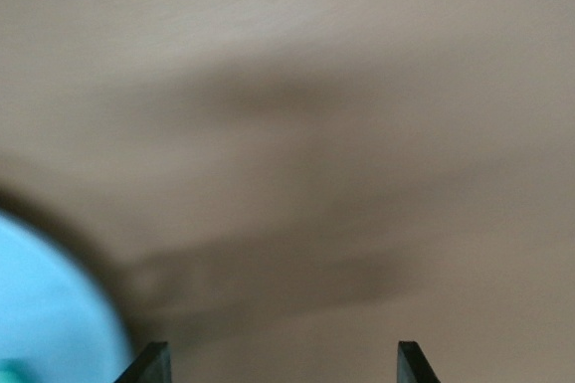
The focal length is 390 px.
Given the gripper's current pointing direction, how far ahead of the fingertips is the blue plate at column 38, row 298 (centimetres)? 3.4 centimetres
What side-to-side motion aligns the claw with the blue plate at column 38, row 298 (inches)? left: 5.1 inches
